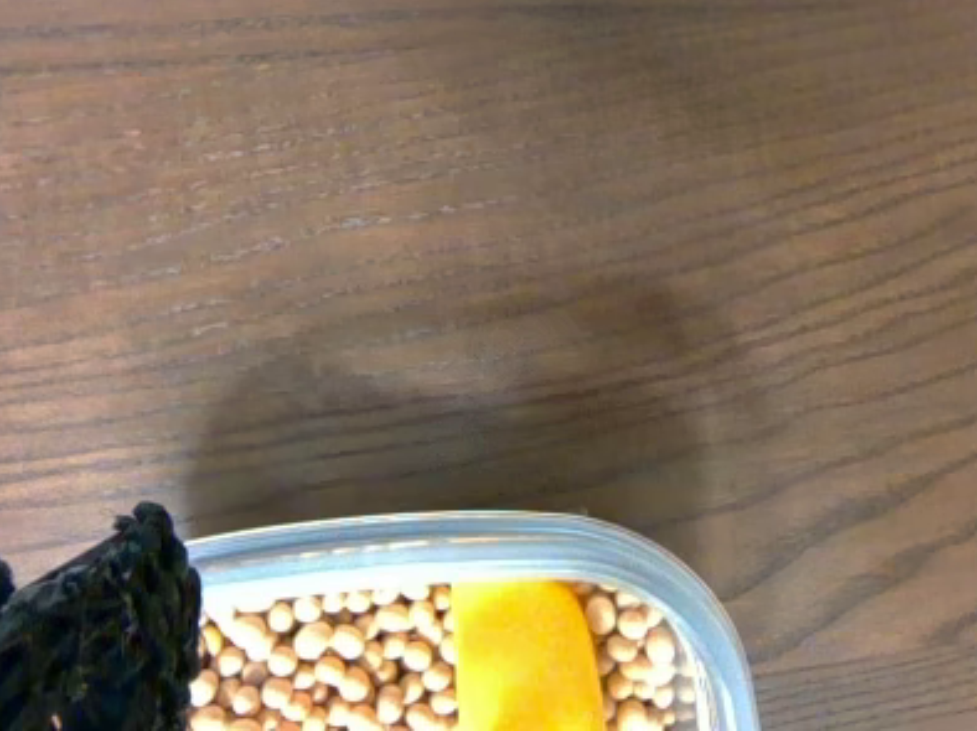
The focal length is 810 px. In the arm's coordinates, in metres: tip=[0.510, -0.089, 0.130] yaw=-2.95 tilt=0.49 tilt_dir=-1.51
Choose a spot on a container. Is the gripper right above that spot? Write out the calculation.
Container: at (455, 546)
Spot straight below the gripper: (539, 429)
Offset right in the picture ≈ -0.018 m
Offset up in the picture ≈ -0.015 m
Picture right, in the arm's axes = (cos(yaw), sin(yaw)) = (cos(-2.95), sin(-2.95)) = (-0.982, -0.190)
Picture up, in the arm's axes = (-sin(yaw), cos(yaw)) = (0.190, -0.982)
Move = offset right × picture right + offset up × picture up = -0.018 × (-0.982, -0.190) + (-0.015) × (0.190, -0.982) = (0.015, 0.018) m
New position = tip + move = (0.510, -0.089) + (0.015, 0.018) = (0.525, -0.071) m
Distance to move = √(0.015² + 0.018²) = 0.023 m
Lined up (within 0.02 m)? 0.023 ≥ 0.02, so no
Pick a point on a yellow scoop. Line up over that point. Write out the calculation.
Yellow scoop: at (524, 647)
Spot straight below the gripper: (539, 429)
Offset right in the picture ≈ -0.004 m
Offset up in the picture ≈ -0.038 m
Picture right, in the arm's axes = (cos(yaw), sin(yaw)) = (cos(-2.95), sin(-2.95)) = (-0.982, -0.190)
Picture up, in the arm's axes = (-sin(yaw), cos(yaw)) = (0.190, -0.982)
Move = offset right × picture right + offset up × picture up = -0.004 × (-0.982, -0.190) + (-0.038) × (0.190, -0.982) = (-0.003, 0.038) m
New position = tip + move = (0.510, -0.089) + (-0.003, 0.038) = (0.507, -0.051) m
Distance to move = √((-0.003)² + 0.038²) = 0.038 m
Lined up before moving (within 0.02 m)? 0.038 ≥ 0.02, so no
